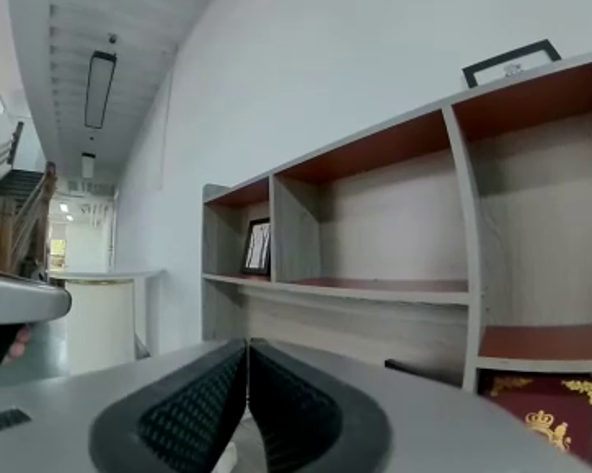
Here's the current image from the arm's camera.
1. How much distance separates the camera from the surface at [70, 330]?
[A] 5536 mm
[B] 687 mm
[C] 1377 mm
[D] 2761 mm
B
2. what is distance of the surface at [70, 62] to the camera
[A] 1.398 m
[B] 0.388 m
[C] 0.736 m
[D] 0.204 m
A
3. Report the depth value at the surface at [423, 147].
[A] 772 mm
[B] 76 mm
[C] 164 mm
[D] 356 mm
D
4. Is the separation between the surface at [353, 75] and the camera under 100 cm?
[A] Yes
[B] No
A
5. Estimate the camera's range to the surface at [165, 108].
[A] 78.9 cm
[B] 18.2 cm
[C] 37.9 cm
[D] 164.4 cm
D
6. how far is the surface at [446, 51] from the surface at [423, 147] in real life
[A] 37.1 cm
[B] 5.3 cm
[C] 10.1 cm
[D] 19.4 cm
D
